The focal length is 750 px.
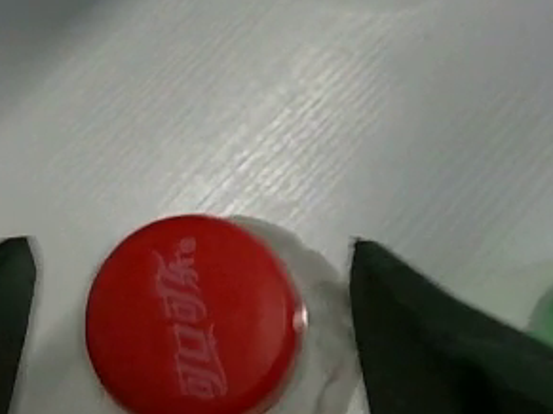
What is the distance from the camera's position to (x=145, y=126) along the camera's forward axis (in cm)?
26.0

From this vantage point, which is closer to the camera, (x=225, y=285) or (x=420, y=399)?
(x=420, y=399)

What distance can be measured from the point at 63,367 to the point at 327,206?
10.6cm

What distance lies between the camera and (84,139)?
0.834 ft

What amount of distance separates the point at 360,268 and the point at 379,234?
0.138 m

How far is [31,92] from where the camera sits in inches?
9.94

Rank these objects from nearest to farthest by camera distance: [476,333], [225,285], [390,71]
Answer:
[476,333] → [225,285] → [390,71]

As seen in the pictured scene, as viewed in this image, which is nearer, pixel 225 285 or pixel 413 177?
pixel 225 285

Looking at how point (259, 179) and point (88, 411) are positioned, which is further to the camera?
point (259, 179)

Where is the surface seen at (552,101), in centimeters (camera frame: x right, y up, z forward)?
(10.7, 4.1, 29.6)

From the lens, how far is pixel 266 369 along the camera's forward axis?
0.135 metres

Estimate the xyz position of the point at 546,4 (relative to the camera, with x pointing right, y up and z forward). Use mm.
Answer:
(108, 81, 302)

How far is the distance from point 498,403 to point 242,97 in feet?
0.680

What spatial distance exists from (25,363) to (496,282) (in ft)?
0.551

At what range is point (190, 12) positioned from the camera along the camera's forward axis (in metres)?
0.269

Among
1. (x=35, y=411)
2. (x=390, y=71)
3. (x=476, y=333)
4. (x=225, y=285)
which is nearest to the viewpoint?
(x=476, y=333)

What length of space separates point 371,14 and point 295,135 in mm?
58

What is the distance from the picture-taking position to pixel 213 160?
26.3 cm

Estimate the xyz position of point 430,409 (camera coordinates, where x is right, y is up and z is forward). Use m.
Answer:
(0.018, -0.024, 0.093)

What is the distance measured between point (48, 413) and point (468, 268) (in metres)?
0.155

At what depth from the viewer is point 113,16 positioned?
26.3 cm

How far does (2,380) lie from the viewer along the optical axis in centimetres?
12.8

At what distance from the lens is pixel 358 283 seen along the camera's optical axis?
139mm
